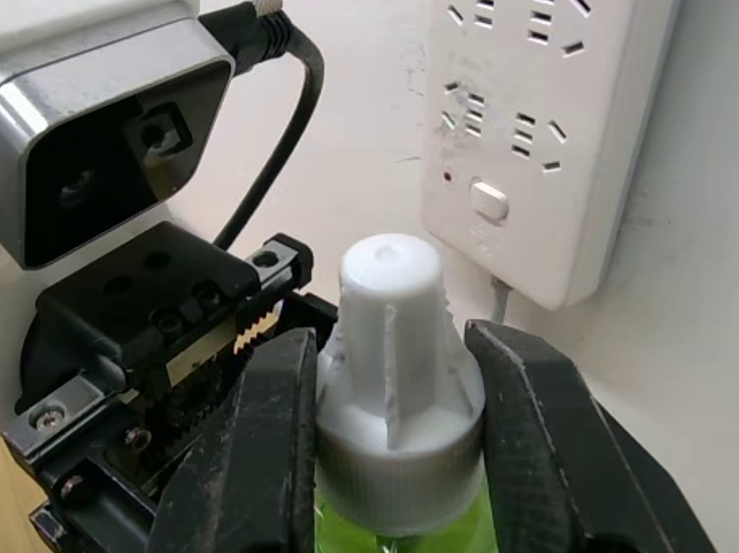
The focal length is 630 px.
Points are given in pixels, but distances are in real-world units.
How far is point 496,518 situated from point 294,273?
3.38 inches

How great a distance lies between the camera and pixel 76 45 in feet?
0.302

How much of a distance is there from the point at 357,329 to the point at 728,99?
16.8 centimetres

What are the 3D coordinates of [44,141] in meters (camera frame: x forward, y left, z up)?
(0.087, 0.046, 0.019)

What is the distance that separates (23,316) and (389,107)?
8.41 inches

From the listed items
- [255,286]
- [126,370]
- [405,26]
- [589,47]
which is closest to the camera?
[126,370]

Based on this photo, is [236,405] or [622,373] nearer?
[236,405]

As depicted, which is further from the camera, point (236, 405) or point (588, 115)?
point (588, 115)

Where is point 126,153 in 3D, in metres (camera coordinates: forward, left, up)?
(0.107, 0.042, 0.021)

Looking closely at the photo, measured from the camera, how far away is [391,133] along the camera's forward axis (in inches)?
12.33

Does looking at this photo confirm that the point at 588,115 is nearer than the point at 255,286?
No

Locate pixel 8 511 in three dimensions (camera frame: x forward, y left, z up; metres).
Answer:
(0.380, 0.227, -0.148)

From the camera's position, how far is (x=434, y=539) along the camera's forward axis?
0.331 ft

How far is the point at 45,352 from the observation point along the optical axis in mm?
134

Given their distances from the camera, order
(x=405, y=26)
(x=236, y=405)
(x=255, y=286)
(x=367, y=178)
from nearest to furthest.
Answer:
(x=236, y=405), (x=255, y=286), (x=405, y=26), (x=367, y=178)

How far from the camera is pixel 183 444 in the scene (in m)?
0.142

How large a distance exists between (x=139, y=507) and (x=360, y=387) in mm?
57

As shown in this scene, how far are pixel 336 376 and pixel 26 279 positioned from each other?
81mm

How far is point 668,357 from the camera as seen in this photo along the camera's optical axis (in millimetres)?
246

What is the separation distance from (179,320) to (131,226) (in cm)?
2.9

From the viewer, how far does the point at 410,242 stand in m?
0.080

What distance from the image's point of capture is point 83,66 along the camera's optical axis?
9.1 centimetres

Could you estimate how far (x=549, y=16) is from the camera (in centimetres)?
19.5
